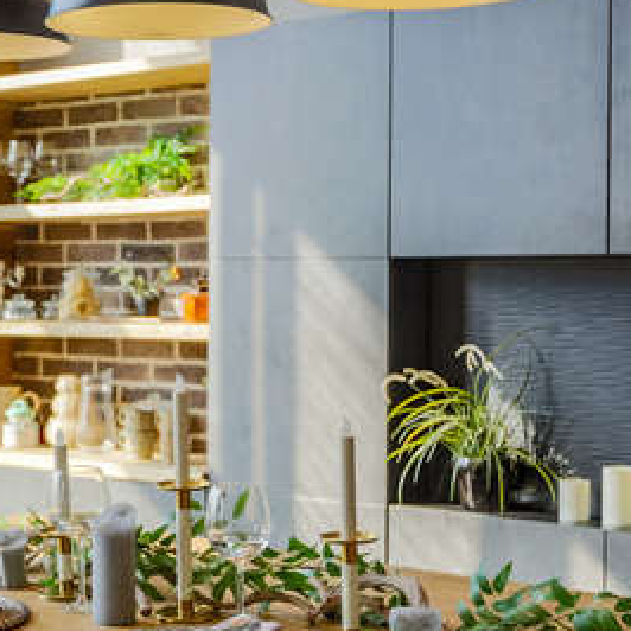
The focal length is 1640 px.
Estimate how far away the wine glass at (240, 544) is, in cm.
243.8
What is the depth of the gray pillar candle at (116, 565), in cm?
243.4
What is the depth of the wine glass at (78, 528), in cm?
268.4
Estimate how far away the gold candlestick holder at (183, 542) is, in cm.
244.3
